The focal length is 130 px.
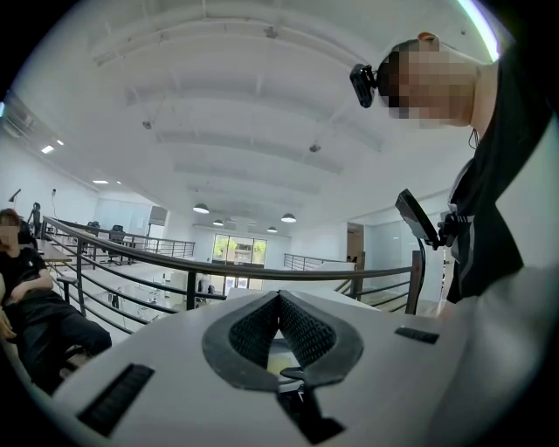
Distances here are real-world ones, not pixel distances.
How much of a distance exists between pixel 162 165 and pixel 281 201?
17.128 feet

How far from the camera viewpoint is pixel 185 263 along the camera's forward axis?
1016 mm

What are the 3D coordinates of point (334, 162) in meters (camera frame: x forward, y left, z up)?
(3.725, -1.734, 1.927)

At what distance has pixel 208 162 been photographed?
13.335 ft

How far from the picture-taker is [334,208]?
4526 millimetres

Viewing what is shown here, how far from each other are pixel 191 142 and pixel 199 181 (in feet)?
6.80

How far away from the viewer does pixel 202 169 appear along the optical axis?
4.44m

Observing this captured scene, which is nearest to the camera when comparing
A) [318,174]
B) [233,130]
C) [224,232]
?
[233,130]

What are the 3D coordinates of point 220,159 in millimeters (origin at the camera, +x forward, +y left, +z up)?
(3920, 1950, 2169)

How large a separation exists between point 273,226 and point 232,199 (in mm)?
3113

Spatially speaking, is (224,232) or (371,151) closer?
(371,151)

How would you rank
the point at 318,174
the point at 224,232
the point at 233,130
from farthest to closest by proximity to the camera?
the point at 224,232, the point at 318,174, the point at 233,130

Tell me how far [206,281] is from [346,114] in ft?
31.86

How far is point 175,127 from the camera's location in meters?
2.51

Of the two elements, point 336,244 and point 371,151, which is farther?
point 336,244

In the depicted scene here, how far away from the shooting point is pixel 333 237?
495.1 centimetres

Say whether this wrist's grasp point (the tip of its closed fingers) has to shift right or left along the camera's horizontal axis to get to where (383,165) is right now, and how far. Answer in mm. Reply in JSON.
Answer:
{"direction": "right", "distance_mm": 2687}

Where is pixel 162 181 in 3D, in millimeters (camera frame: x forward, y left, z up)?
(3801, 4274, 1596)

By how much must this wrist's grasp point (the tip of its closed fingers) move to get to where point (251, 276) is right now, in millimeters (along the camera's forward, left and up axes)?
(1093, 269, -444)

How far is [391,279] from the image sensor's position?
3.66 meters

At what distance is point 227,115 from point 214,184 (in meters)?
3.33

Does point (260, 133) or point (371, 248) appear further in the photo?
point (371, 248)

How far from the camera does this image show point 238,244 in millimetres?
7753

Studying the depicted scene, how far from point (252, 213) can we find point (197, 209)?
4.04m

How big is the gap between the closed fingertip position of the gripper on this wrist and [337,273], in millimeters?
1473

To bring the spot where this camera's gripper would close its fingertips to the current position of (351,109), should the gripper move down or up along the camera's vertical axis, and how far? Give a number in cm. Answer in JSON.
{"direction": "up", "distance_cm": 233.5}

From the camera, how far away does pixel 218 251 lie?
24.216 ft
